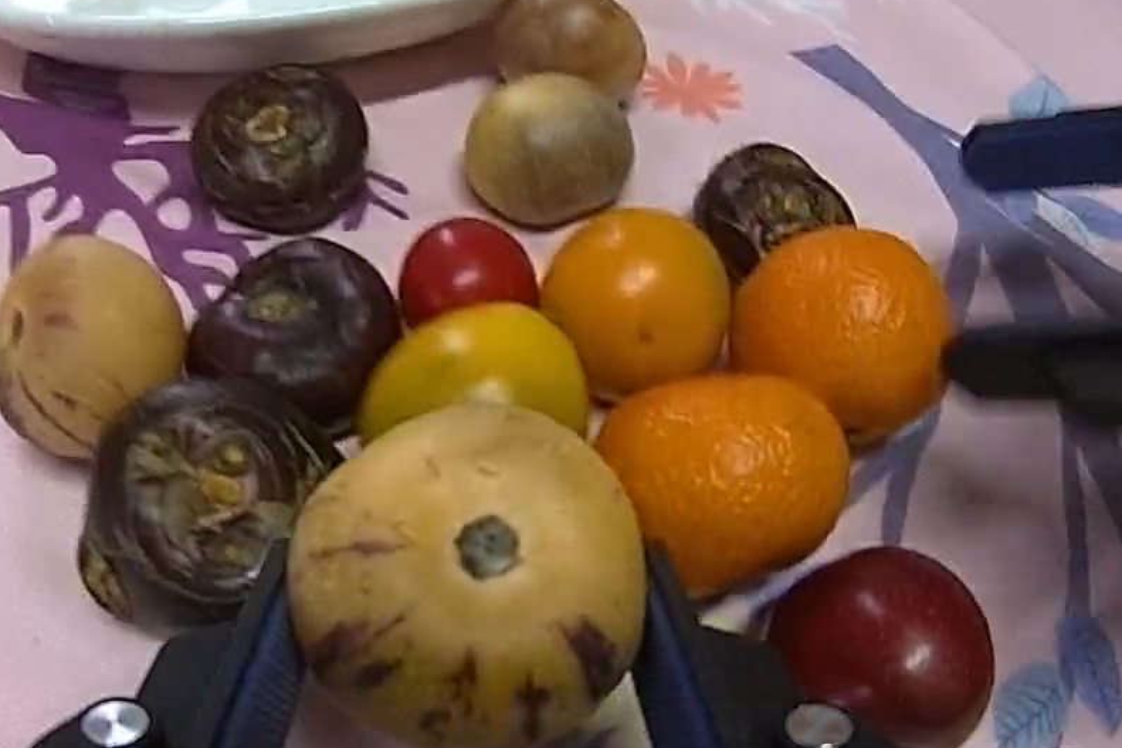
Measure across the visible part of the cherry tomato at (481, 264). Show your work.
Real size ~ 2.6 cm
Edge pixels: (399, 277), (529, 257)
Apparent size = sqrt((529 - 399)**2 + (277 - 257)**2) = 132 px
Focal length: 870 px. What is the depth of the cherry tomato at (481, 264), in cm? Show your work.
Depth = focal length * real size / apparent size = 870 * 2.6 / 132 = 17.1 cm
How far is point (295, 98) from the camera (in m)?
0.20
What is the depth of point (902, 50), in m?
0.28
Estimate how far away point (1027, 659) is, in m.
0.14
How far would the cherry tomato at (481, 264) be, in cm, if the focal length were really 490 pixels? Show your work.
Depth = focal length * real size / apparent size = 490 * 2.6 / 132 = 9.7 cm
